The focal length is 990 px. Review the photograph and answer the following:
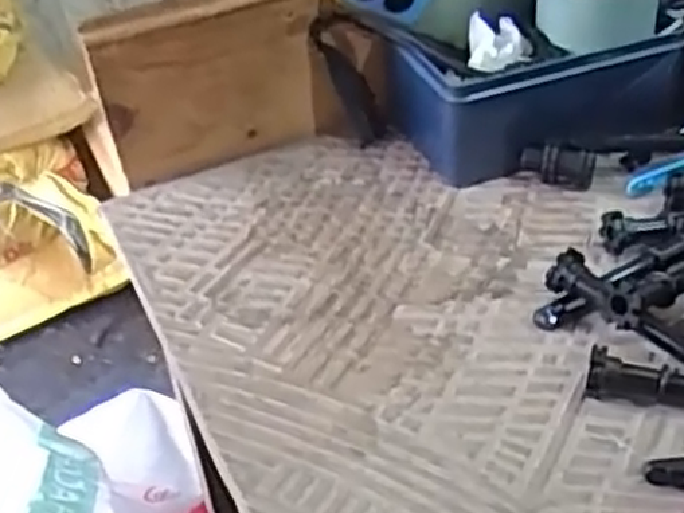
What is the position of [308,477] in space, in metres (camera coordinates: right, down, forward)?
(-0.013, 0.086, 0.386)

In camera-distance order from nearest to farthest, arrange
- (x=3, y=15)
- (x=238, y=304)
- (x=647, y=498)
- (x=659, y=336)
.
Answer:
(x=647, y=498)
(x=659, y=336)
(x=238, y=304)
(x=3, y=15)

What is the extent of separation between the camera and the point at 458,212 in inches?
20.47

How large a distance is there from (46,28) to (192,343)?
1947 mm

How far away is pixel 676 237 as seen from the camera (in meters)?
0.466

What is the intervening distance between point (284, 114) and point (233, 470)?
257mm

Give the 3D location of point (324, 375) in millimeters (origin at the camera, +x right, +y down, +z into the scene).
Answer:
(-8, 51, 430)

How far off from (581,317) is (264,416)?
0.485 ft

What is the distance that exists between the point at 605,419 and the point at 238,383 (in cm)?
15.4

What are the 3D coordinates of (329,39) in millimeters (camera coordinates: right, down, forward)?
(-7, -126, 571)

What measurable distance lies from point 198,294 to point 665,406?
0.724ft

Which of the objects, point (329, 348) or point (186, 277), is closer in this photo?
point (329, 348)

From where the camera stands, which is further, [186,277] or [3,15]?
[3,15]

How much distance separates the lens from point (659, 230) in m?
0.476

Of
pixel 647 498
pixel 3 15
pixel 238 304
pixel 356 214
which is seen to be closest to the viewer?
pixel 647 498

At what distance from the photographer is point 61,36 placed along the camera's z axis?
7.310ft

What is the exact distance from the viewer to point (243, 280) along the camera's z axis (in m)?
0.490

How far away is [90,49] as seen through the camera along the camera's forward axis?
0.512m

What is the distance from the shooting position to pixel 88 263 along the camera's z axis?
171.7 cm

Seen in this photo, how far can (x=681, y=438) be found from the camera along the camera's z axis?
387mm

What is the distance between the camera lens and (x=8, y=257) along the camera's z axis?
1.736m

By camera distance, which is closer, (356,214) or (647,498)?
(647,498)

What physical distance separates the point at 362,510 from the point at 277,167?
253mm
